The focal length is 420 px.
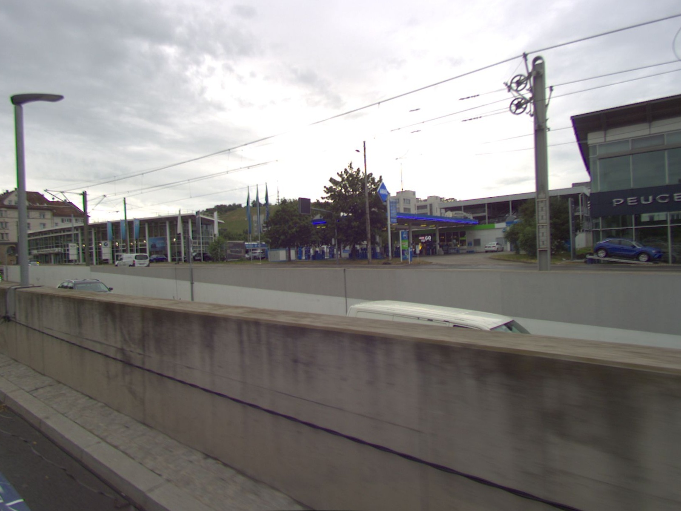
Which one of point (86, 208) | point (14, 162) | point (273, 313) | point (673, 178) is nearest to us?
point (14, 162)

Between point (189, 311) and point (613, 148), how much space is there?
35874 millimetres

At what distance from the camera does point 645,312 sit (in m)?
9.14

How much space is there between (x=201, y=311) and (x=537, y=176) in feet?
47.3

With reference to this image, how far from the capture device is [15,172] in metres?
5.73

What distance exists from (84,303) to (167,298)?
3627 mm

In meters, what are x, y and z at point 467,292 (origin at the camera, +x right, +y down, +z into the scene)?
(3.33, 0.94, 11.37)

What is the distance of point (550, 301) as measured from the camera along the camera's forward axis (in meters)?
10.2

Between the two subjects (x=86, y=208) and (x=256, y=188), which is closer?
(x=86, y=208)

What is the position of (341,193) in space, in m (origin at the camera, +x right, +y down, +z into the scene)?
(0.04, -6.36, 45.23)

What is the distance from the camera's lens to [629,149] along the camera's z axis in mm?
35294

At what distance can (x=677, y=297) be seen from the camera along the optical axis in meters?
8.83

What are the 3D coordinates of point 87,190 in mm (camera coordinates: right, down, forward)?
(-20440, -5115, 33089)

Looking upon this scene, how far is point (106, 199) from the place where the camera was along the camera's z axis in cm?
3931

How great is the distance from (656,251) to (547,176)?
885 inches

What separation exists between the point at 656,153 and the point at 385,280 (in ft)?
118

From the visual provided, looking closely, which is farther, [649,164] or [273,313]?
[649,164]

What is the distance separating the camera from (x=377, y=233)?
44389 millimetres

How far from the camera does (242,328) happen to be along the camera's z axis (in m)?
16.3

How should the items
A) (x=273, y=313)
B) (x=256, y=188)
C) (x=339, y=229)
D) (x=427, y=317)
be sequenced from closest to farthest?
(x=427, y=317), (x=273, y=313), (x=339, y=229), (x=256, y=188)

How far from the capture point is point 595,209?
36.8 m

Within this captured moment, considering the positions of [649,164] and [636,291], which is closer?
[636,291]

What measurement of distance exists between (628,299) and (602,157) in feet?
106
